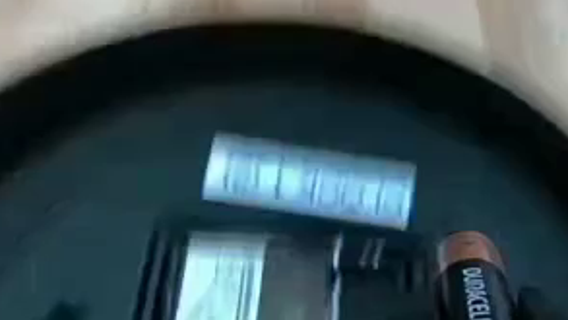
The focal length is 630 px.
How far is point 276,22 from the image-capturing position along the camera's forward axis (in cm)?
24.1

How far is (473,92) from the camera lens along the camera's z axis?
0.751 feet

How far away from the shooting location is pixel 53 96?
0.757 feet

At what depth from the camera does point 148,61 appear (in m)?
0.239

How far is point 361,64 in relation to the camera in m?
0.240

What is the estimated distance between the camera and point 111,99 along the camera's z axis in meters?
0.237

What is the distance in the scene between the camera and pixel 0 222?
0.684ft

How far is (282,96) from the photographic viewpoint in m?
0.239
